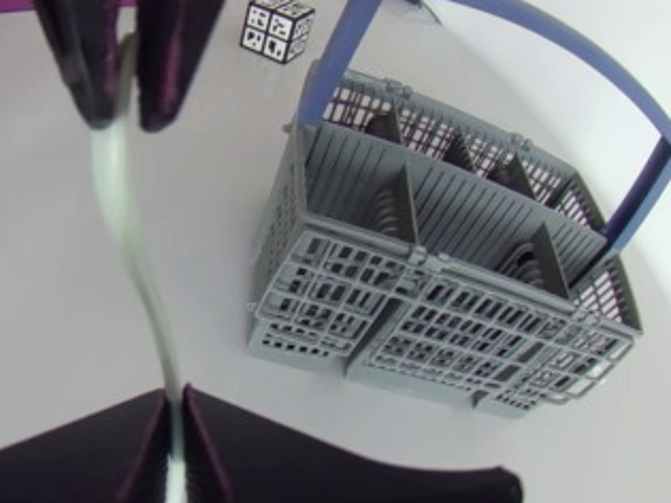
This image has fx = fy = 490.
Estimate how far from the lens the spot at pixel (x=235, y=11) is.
About 0.604 metres.
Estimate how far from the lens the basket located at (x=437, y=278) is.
About 0.216 metres.
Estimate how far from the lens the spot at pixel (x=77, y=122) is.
About 0.353 metres.
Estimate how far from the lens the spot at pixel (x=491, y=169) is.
About 0.343 metres.
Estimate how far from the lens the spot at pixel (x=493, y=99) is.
About 0.704 metres.
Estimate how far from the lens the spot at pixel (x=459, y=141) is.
About 0.313 metres.
